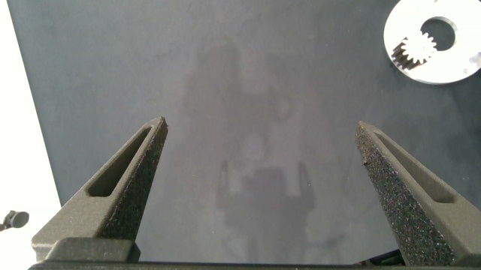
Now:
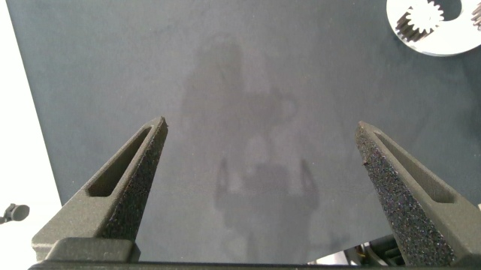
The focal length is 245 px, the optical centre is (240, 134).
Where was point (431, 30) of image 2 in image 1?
[425, 60]
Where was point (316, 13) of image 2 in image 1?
[313, 40]
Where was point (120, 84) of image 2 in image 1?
[123, 106]
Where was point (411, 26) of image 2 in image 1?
[406, 56]
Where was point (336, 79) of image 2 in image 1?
[332, 104]
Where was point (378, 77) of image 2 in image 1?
[372, 103]
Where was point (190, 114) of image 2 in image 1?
[191, 136]
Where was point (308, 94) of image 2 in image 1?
[305, 119]
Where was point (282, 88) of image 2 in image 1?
[279, 112]
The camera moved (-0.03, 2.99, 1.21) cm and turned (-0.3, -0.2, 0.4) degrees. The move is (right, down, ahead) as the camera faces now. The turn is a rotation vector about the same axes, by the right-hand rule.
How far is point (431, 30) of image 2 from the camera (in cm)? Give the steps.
Match in image 1: (425, 60)
Lens distortion: small
Corrected for the turn = (425, 60) rotated by (0.3, 0.2, -0.4) degrees = (426, 57)
Shift in y = 57 − 30 = 27 px
Pixels from centre = 57 − 134 = -77 px
Depth = (focal length × move down − pixels from centre × move ahead) / shift = (245 × 2.99 − (-77) × 1.21) / 27 = (732.55 − (-93.17)) / 27 = 825.72 / 27 = 30.6 cm
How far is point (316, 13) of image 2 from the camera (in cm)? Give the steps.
Match in image 1: (313, 40)
Lens distortion: small
Corrected for the turn = (313, 40) rotated by (0.3, 0.2, -0.4) degrees = (313, 38)
Shift in y = 38 − 13 = 25 px
Pixels from centre = 38 − 134 = -96 px
Depth = (focal length × move down − pixels from centre × move ahead) / shift = (245 × 2.99 − (-96) × 1.21) / 25 = (732.55 − (-116.16)) / 25 = 848.71 / 25 = 33.9 cm
